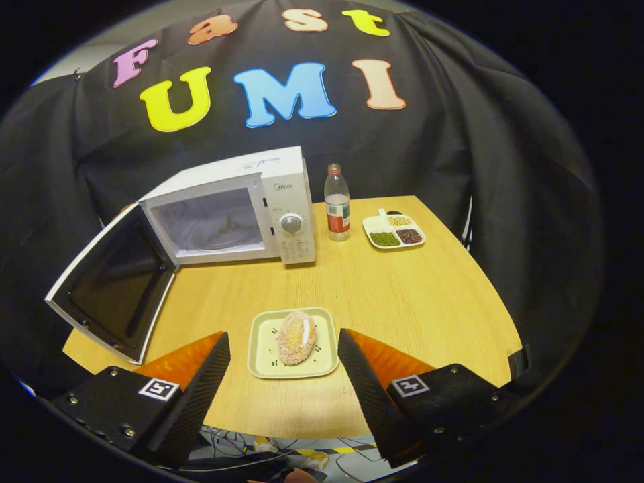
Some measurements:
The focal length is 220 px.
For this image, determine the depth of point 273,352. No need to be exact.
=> Depth: 312 mm.
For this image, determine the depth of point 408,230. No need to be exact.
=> Depth: 557 mm.
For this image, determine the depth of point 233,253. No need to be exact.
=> Depth: 493 mm.
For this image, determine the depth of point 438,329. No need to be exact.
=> Depth: 324 mm.
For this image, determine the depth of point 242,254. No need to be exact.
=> Depth: 497 mm.
